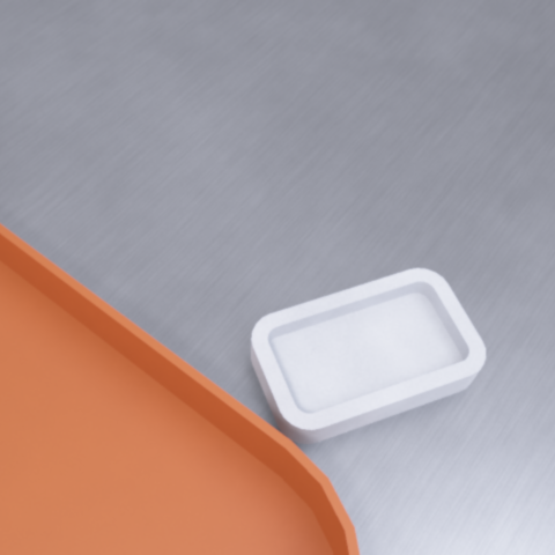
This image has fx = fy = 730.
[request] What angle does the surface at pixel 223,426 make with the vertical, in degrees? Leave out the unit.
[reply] 1
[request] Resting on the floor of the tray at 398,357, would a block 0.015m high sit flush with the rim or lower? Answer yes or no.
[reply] no
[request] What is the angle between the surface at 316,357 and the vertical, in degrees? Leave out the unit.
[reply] 90
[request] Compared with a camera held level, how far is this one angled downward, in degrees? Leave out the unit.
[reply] 58
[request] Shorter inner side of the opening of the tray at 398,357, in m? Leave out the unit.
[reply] 0.032
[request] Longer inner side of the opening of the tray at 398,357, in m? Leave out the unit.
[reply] 0.062
